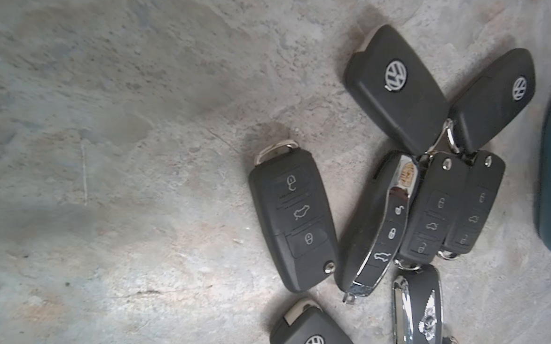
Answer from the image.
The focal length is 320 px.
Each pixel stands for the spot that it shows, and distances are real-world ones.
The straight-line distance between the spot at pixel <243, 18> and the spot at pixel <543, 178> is 23.5 cm.
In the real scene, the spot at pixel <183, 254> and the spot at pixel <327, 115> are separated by 9.1 cm, point to point.
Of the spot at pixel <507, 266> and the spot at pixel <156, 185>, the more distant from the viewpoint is the spot at pixel <507, 266>.
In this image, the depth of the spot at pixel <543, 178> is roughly 21.5 cm.
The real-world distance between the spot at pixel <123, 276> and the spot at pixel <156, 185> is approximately 3.9 cm.
